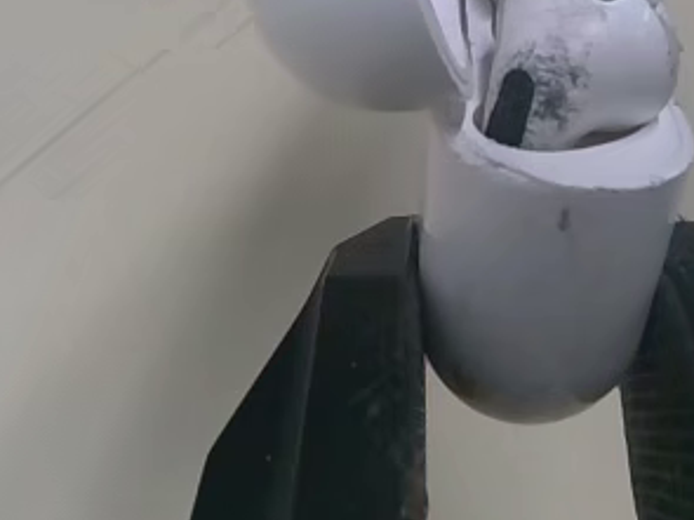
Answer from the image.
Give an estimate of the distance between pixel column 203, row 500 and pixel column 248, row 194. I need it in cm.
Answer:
Estimated: 25.4 centimeters.
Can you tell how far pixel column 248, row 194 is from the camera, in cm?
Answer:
About 31.5 centimeters from the camera.
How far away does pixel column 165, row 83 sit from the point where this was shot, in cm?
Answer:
Estimated at 37.9 centimeters.
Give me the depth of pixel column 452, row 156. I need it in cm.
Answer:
6.8 centimeters or so.
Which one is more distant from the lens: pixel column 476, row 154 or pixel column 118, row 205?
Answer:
Pixel column 118, row 205 is further.
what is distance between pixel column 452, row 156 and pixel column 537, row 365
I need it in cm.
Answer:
Somewhere around 1.9 centimeters.
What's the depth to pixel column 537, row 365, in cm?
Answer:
Depth: 7.5 centimeters.
